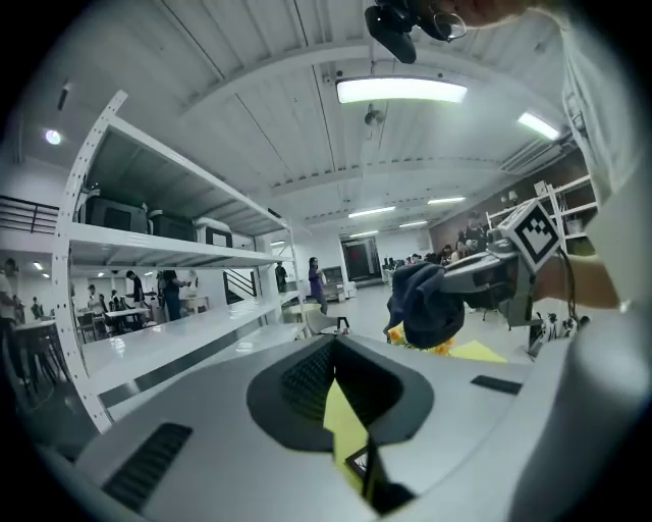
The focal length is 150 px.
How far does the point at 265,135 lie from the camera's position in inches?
56.66

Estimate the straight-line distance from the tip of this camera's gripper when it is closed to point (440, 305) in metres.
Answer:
0.16

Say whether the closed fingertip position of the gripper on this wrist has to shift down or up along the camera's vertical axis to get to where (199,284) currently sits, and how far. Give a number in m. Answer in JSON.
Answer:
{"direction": "down", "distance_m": 0.547}

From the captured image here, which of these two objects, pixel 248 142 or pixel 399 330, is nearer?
pixel 399 330

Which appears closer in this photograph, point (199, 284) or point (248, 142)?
point (248, 142)

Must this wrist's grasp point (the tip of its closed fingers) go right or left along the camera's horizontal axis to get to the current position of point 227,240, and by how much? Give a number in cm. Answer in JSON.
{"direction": "left", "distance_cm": 72.6}

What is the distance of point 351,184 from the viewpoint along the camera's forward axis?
114.41 inches

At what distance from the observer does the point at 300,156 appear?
194.4cm

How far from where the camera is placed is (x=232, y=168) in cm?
163.5

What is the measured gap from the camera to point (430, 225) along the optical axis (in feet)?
16.38

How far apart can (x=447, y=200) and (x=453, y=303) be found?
4.82 meters

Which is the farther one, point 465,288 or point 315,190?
point 315,190

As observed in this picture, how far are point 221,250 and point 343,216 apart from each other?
12.577 feet

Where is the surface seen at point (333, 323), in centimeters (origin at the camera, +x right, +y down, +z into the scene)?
(7.7, 77.1, 180.6)

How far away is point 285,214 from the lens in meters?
3.31

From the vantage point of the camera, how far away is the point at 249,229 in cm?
171.1

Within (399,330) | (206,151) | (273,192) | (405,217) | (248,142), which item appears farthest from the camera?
(405,217)

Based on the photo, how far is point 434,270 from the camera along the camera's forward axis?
0.19 m

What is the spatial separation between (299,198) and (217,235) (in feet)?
8.47

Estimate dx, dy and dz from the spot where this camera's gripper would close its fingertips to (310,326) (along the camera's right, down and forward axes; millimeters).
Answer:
(-188, 640, 1429)

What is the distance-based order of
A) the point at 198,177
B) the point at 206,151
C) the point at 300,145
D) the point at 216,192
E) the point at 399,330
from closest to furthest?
the point at 399,330
the point at 198,177
the point at 216,192
the point at 206,151
the point at 300,145

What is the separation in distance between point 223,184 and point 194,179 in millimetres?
185

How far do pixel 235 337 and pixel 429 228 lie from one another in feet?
22.76

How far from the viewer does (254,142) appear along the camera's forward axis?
1500 mm

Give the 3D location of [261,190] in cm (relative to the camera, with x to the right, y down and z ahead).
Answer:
(-109.1, -117.2, 229.6)

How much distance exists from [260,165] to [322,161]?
938mm

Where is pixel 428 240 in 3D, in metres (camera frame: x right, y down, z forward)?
(3.778, -0.782, 5.130)
